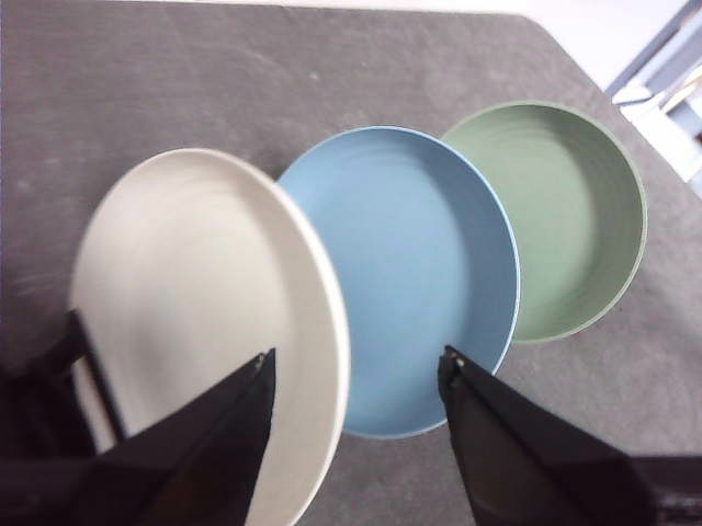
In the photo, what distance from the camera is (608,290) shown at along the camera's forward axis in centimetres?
37.7

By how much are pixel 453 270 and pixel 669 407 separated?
1.171ft

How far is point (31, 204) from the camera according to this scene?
376 millimetres

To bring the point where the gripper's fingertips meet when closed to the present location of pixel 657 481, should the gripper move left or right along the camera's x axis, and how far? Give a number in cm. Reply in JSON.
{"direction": "right", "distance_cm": 3.2}

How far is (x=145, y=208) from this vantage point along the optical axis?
28.5cm

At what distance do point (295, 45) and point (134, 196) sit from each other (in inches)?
15.75

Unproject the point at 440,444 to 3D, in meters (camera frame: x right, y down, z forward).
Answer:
(0.064, 0.144, 0.397)

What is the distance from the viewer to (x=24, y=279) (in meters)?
0.345

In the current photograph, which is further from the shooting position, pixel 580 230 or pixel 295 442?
pixel 580 230

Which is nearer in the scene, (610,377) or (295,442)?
(295,442)

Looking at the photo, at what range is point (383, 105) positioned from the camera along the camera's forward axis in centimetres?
60.7

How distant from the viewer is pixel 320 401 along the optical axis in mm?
207

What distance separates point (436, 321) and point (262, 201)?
143 millimetres

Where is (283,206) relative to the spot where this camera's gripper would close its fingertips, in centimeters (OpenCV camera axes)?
(-3.4, -5.2, 8.8)

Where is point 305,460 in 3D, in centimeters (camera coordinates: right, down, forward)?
(-2.2, 8.2, 20.7)

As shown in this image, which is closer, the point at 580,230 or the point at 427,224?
the point at 427,224

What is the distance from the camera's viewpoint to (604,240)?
15.41 inches

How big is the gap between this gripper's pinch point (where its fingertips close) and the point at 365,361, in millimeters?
214

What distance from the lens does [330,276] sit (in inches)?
8.27

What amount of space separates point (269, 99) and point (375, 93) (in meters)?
0.143

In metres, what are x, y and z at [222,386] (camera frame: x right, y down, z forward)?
(-0.029, 0.026, 0.107)

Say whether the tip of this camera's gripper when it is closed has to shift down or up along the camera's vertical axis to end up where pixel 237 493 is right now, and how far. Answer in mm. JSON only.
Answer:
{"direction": "down", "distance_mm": 20}

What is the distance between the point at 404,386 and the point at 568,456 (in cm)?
24.9

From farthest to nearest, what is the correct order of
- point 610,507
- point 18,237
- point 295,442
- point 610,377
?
point 610,377
point 18,237
point 295,442
point 610,507

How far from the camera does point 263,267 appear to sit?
0.249 m

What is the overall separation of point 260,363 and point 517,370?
395 millimetres

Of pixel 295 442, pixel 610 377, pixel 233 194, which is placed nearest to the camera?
pixel 295 442
